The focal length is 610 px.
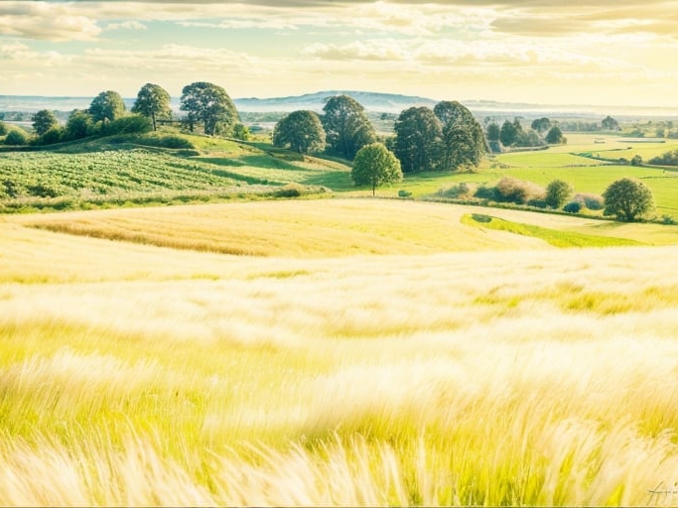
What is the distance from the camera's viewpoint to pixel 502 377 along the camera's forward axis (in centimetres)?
366

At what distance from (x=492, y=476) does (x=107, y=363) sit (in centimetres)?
328

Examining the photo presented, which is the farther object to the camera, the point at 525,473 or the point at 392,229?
the point at 392,229

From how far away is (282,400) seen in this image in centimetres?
380

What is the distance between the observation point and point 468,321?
38.4 feet

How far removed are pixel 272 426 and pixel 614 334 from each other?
19.3 ft

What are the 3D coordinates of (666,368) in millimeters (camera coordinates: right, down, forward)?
(2147, 751, 3928)

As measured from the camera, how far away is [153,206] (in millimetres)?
68831

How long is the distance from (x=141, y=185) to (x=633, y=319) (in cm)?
7702

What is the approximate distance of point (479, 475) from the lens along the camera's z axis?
2059 mm

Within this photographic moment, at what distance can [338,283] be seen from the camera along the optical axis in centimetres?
2143

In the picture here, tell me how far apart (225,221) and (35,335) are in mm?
49979

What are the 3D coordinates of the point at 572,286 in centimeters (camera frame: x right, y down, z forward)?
(612, 85, 1579)

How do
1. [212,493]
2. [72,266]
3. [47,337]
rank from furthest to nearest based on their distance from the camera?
1. [72,266]
2. [47,337]
3. [212,493]

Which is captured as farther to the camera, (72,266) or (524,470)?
(72,266)

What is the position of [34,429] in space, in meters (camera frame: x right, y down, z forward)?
(-1.57, 0.90, 3.16)

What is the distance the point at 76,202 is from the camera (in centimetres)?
6449

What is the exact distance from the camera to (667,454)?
2675 mm

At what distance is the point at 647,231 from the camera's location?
221 feet

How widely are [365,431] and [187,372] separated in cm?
314

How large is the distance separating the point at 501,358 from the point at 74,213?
2216 inches

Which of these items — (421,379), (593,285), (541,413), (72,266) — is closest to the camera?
(541,413)

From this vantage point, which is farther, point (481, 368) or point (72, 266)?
point (72, 266)
